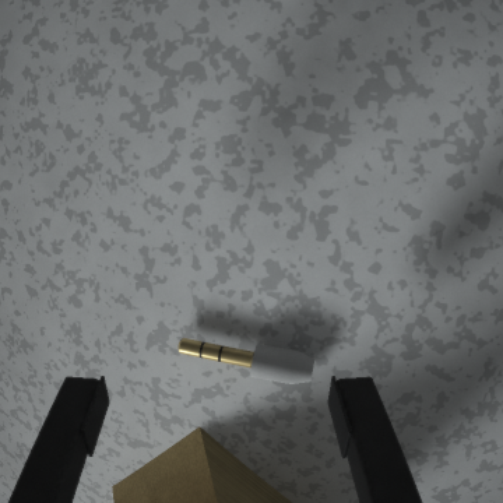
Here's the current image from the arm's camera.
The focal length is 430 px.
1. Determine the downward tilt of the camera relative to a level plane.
~70 deg.
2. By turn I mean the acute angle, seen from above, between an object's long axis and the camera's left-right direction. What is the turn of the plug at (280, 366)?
~5 deg.
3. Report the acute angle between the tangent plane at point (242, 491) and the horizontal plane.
~90 deg.
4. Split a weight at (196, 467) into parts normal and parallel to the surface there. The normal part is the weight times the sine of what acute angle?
~37 deg.
